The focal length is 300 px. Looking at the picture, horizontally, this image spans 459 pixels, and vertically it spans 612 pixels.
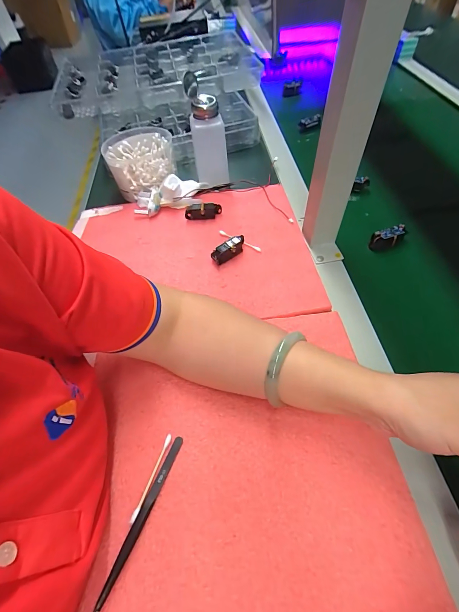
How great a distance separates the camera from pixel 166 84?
62.8 centimetres

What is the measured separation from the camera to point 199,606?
0.218 meters

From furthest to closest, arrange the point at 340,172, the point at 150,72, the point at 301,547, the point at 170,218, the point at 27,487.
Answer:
the point at 150,72, the point at 170,218, the point at 340,172, the point at 301,547, the point at 27,487

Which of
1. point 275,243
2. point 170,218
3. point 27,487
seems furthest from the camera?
point 170,218

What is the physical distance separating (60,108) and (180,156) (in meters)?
0.270

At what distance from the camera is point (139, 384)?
0.317 metres

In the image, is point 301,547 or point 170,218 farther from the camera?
point 170,218

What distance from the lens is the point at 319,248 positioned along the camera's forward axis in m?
0.423

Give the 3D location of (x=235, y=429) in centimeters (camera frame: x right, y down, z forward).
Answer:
(0.6, 11.9, 28.8)

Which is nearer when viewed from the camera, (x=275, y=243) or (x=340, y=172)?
(x=340, y=172)

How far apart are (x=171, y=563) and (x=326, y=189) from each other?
414 mm

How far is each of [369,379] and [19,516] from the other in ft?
0.825

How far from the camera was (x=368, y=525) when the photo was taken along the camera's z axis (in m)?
0.237

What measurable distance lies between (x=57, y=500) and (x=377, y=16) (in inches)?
16.77

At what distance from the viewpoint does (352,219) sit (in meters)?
0.610

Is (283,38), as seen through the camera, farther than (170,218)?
Yes

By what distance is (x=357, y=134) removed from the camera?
0.307 meters

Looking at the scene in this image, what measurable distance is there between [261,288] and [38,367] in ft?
0.846

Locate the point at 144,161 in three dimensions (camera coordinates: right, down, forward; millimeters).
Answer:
(-142, -243, 499)

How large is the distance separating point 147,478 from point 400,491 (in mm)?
218

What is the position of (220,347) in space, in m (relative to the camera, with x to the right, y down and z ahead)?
(-0.008, 0.038, 0.273)

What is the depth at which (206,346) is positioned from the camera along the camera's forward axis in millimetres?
273

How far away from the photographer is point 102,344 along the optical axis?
254mm
